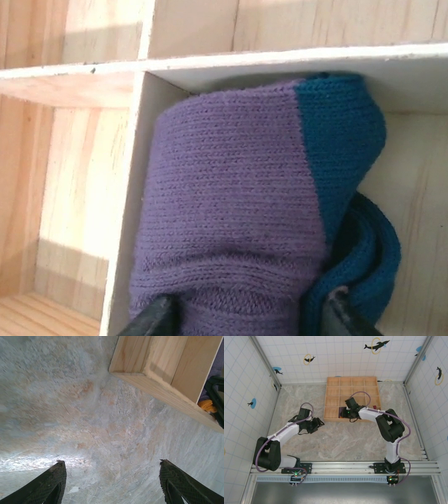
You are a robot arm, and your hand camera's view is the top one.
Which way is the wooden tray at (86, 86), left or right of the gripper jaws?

left

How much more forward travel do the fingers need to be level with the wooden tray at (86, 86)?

5.2 centimetres

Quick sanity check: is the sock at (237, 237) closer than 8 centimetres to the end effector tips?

yes

